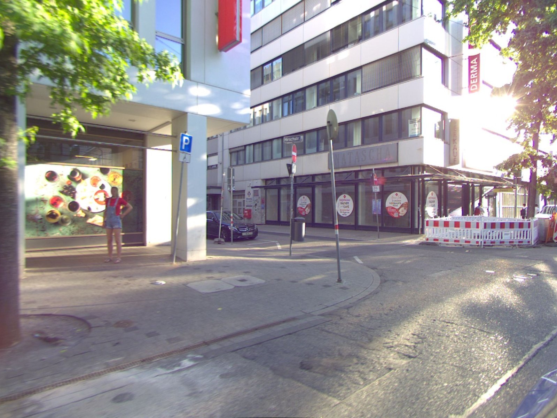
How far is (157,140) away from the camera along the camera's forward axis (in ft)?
39.5

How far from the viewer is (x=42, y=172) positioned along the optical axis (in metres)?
10.1

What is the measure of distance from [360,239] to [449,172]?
8.04 meters

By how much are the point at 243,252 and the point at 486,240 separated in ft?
33.0

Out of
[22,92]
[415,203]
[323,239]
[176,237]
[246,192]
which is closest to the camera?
[22,92]

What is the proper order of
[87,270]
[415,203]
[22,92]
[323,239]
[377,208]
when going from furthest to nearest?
[377,208] > [415,203] > [323,239] > [87,270] > [22,92]

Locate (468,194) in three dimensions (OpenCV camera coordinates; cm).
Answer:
(1230, -90, 2252)

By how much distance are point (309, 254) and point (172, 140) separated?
5463 mm

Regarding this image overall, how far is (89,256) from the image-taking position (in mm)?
9107

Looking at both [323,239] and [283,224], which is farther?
[283,224]

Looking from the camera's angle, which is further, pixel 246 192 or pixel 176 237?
pixel 246 192

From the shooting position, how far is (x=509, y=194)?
27787 millimetres

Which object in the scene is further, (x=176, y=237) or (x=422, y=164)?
(x=422, y=164)

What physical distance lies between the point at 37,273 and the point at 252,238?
10.7 metres

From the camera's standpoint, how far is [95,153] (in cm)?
1330

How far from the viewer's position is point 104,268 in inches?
310

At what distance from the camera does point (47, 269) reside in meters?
7.40

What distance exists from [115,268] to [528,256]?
1179 centimetres

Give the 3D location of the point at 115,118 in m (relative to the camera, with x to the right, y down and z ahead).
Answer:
(-4.91, -2.60, 10.31)

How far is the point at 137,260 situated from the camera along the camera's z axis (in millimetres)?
8615

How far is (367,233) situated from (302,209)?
7303 mm

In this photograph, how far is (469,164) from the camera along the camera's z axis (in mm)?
21241

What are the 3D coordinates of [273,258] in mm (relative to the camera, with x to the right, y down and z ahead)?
(-152, 1362, 9849)
